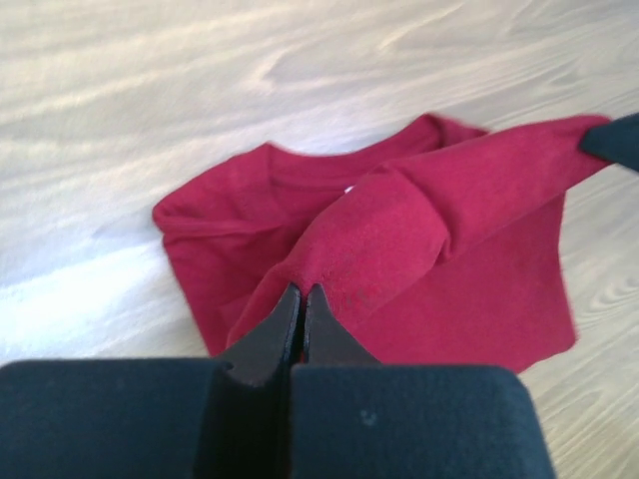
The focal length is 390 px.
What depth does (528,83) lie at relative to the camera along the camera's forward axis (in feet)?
1.182

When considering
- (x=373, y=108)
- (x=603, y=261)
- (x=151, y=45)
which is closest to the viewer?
(x=151, y=45)

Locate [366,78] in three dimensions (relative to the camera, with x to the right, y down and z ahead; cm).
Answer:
(3.5, -13.0, 30.5)

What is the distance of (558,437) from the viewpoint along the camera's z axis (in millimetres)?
342

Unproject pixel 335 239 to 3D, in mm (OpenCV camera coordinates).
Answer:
(6, -2, 162)

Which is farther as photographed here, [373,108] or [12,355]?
[373,108]

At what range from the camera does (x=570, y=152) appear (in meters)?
0.221

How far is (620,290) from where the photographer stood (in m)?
0.380

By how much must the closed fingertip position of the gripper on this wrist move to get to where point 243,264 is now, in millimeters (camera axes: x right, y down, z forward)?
(-46, -5, 110)

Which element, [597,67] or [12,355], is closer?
[12,355]

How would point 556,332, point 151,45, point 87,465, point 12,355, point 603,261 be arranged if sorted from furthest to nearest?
point 603,261 → point 556,332 → point 151,45 → point 12,355 → point 87,465

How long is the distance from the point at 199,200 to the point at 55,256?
8.9cm

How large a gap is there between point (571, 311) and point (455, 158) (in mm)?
244

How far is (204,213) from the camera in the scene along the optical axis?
253mm

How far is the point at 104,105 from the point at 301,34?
0.482 ft

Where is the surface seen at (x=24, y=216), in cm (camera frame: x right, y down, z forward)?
(-17.3, -1.6, 22.5)

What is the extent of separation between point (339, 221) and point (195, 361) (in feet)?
0.449

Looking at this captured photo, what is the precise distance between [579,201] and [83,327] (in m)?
0.423

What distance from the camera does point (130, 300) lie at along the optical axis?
0.240m

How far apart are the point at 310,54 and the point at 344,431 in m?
0.304

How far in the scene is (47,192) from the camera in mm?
229

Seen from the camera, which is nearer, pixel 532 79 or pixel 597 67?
pixel 532 79

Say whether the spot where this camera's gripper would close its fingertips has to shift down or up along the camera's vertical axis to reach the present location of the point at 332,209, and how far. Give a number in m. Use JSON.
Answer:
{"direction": "up", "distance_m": 0.035}

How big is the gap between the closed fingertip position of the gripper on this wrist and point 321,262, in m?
0.014

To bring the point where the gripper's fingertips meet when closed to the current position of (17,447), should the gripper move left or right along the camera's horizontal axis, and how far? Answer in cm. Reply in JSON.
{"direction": "left", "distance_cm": 1.7}

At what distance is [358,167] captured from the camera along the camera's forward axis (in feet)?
0.951

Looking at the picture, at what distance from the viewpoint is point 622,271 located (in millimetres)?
383
